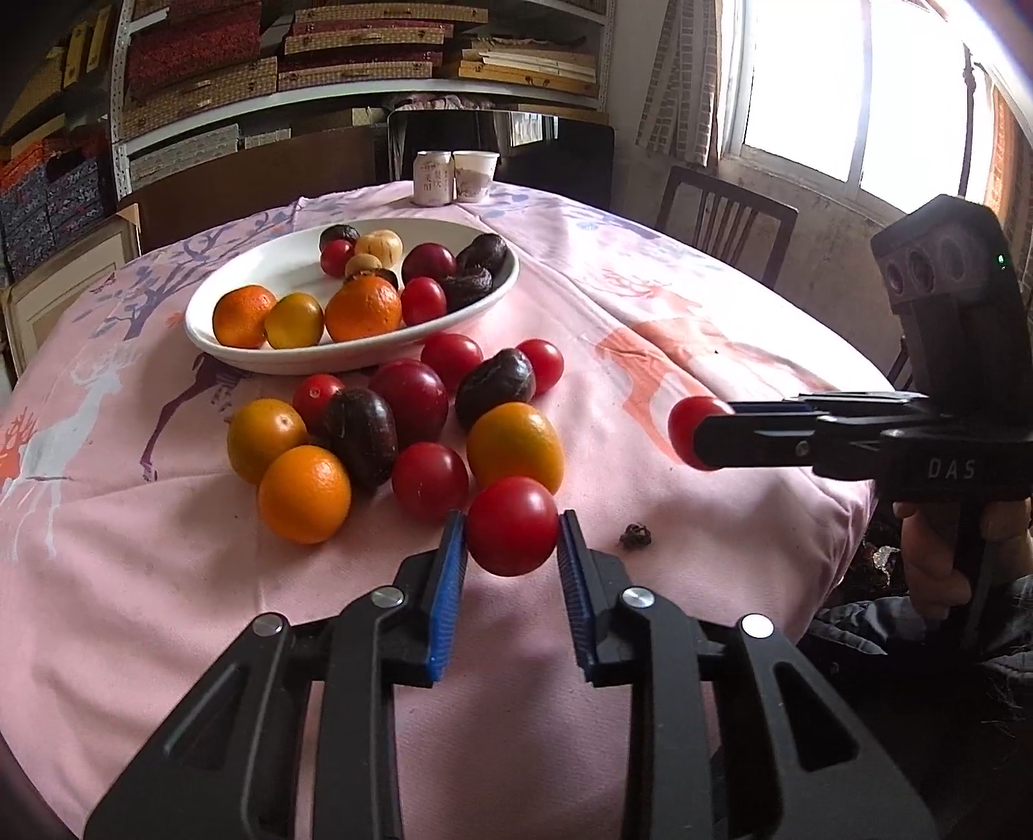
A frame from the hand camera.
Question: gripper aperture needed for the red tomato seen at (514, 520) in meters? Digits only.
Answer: 0.027

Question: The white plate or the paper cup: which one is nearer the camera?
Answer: white plate

